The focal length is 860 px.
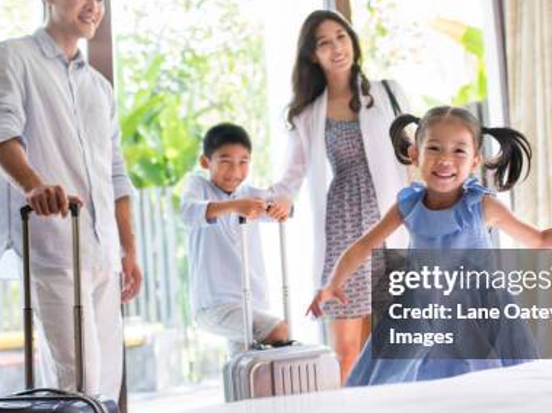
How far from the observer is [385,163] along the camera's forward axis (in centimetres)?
301

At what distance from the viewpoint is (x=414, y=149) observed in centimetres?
262

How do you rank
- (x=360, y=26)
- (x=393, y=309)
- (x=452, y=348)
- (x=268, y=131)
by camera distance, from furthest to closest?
(x=268, y=131), (x=360, y=26), (x=393, y=309), (x=452, y=348)

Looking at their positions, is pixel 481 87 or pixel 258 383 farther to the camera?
pixel 481 87

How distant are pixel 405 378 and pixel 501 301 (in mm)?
342

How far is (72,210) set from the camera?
2.04 meters

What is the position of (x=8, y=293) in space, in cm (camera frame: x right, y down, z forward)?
(-182, 59, 590)

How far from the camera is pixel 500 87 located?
442 cm

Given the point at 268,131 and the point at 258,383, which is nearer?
the point at 258,383

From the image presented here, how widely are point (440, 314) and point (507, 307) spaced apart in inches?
7.2

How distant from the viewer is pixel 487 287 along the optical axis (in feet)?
7.58

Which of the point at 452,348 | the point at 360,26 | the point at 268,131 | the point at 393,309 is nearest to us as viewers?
the point at 452,348

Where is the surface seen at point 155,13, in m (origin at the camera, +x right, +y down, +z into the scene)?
(-0.73, -1.17, 5.25)

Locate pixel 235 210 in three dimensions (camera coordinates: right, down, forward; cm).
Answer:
(-12, 1, 262)

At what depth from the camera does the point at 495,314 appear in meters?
2.28

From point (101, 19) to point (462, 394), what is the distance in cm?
216

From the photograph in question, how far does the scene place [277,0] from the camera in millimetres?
4382

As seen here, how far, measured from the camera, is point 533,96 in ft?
13.9

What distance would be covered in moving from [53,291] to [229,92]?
358 cm

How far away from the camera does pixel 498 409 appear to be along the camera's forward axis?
0.80 m

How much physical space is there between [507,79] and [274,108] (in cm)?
120

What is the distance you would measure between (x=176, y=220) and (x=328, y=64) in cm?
272

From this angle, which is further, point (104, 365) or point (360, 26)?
point (360, 26)
